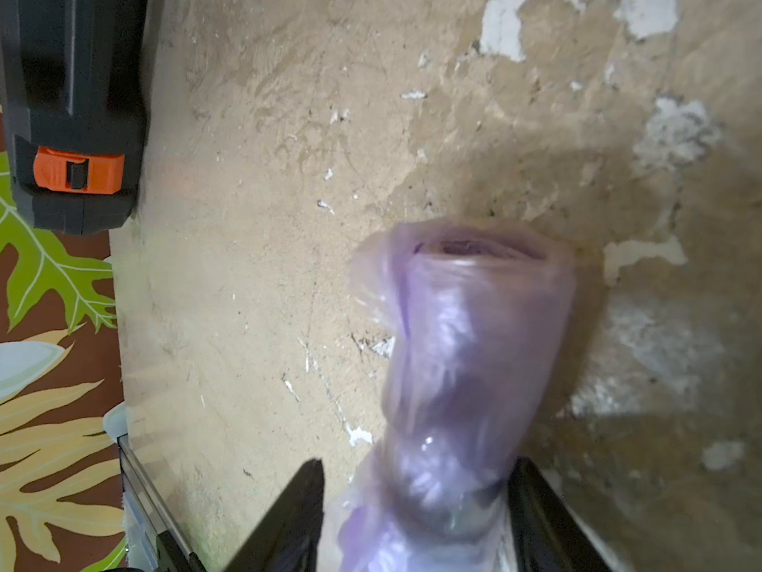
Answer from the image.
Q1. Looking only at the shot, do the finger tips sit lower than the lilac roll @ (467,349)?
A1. yep

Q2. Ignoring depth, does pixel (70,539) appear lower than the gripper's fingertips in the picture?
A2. yep

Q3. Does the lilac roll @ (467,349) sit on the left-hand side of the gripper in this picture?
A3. nope

